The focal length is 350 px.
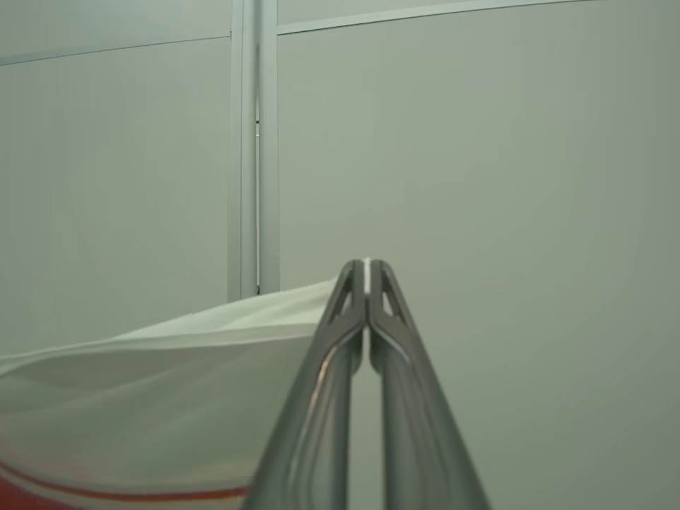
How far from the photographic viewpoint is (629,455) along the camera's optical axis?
40.2cm

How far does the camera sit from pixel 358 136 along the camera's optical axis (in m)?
0.495

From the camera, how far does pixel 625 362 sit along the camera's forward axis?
0.403m

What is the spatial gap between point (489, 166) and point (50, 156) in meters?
0.710

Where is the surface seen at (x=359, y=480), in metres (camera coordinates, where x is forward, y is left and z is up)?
(0.450, -0.025, -0.298)

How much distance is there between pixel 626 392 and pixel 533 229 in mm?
242

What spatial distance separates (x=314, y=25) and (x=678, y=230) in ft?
1.912

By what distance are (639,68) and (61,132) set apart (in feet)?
2.947

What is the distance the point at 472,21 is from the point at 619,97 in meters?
0.227

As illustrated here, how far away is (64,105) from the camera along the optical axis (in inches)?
23.96

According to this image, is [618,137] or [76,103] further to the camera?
[76,103]

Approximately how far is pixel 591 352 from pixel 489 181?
0.853 ft

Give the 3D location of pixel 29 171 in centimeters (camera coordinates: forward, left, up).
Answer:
(60.6, 52.8, 14.3)

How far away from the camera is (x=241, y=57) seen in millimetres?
542

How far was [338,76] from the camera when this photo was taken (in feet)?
1.661

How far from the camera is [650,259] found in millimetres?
401

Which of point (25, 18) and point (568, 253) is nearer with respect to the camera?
point (568, 253)

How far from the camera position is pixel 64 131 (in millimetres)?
604

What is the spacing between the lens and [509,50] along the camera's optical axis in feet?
1.486

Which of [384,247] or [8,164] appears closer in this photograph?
[384,247]

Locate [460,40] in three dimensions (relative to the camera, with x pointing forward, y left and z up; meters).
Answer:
(0.469, -0.170, 0.306)
